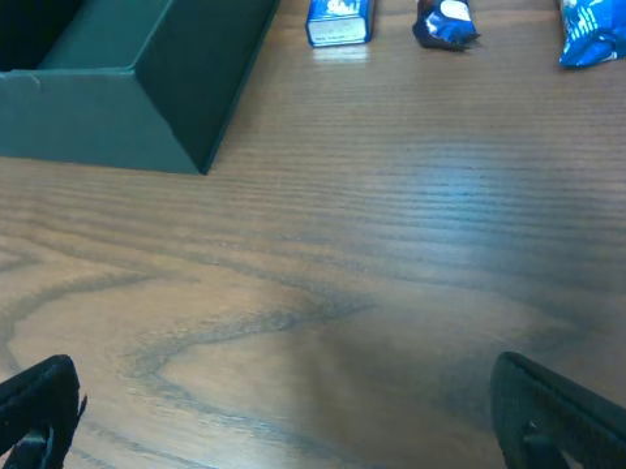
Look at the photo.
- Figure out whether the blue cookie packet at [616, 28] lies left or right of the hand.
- Right.
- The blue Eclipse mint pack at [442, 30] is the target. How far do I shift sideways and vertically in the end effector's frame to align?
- To center the blue Eclipse mint pack at [442, 30] on the tool axis, the gripper moves 9.1 centimeters right and 7.6 centimeters up.
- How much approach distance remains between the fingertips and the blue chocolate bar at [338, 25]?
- The blue chocolate bar at [338, 25] is 22.2 centimeters ahead.
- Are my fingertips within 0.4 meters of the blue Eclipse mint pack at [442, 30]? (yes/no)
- yes
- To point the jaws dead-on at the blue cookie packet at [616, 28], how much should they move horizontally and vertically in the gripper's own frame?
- The in-plane displacement from the gripper axis to the blue cookie packet at [616, 28] amounts to 15.8 centimeters right and 7.7 centimeters up.
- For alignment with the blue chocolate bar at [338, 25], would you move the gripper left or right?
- Right, judging by the image.
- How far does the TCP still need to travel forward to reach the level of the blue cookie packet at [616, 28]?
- Something like 14.8 centimeters.
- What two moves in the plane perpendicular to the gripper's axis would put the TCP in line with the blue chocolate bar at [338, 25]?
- In the gripper's frame, pointing the fingers straight at the blue chocolate bar at [338, 25] calls for a shift of 3.6 centimeters right and 8.0 centimeters up.
